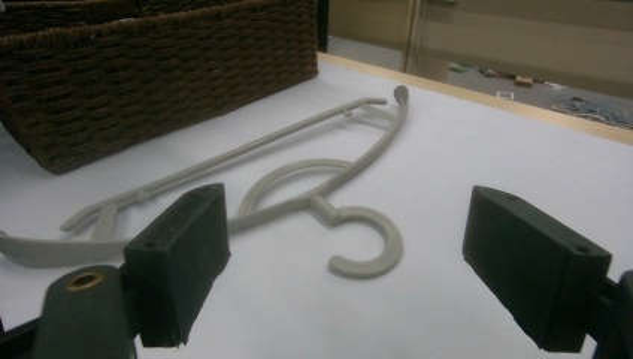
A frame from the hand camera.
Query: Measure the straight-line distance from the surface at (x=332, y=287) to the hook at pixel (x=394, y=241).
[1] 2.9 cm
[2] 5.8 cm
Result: [2]
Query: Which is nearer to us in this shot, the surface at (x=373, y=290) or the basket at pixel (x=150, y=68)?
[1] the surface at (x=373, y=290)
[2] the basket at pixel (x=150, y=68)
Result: [1]
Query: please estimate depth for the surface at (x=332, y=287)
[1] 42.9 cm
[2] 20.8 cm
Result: [2]
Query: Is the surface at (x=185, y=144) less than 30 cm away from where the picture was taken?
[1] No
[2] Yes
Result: [1]
